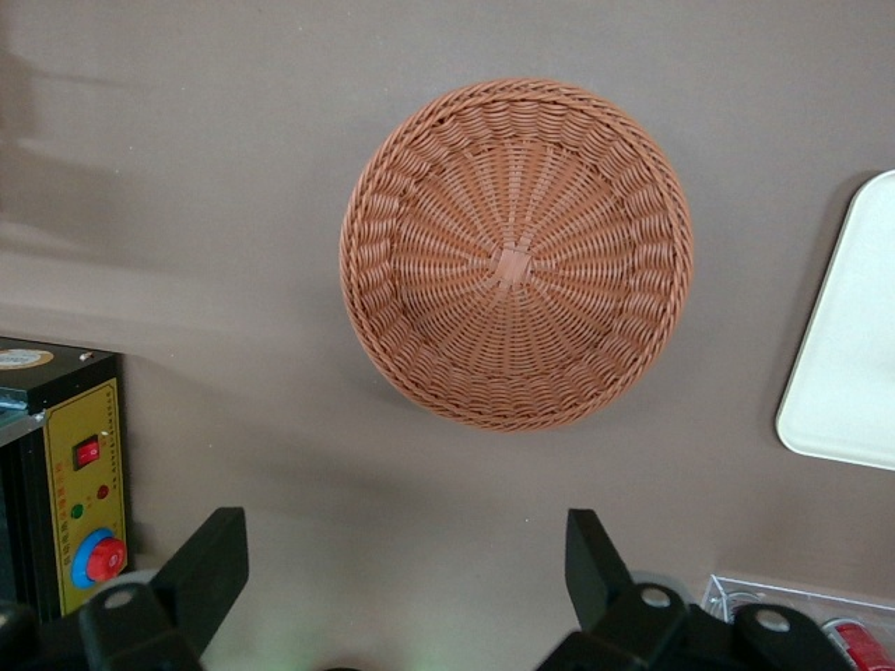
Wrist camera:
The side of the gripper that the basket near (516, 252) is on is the right.
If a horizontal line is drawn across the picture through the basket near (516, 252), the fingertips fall below it.
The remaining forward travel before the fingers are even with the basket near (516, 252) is 34 centimeters.
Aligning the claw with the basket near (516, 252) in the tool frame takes 7 centimeters to the right and 8 centimeters up.
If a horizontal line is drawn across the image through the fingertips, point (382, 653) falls below it.
